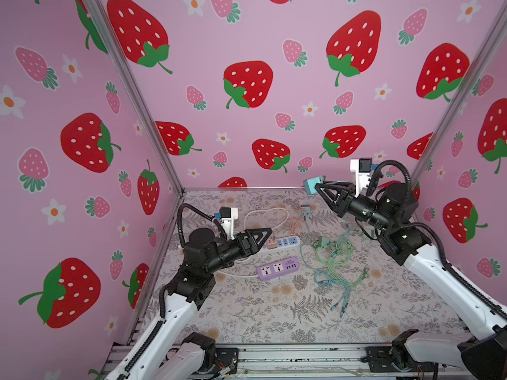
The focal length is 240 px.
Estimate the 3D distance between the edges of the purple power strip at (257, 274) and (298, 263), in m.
0.17
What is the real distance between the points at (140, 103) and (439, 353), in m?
1.20
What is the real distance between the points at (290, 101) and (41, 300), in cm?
94.1
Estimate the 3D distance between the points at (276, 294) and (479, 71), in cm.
105.1
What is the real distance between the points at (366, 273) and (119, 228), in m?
0.91
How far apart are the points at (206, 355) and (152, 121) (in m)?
0.88
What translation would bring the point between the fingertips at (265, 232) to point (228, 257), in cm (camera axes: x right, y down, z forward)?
-8.7, 5.7, -8.7
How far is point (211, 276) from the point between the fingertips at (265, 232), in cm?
20.4
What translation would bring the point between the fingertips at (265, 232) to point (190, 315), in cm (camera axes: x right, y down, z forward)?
-14.9, 16.2, -18.6
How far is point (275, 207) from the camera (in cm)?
116.7
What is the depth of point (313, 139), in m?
1.07
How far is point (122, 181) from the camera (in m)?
0.83
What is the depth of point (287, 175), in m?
1.22
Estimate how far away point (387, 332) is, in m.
0.81
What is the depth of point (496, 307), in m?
0.42
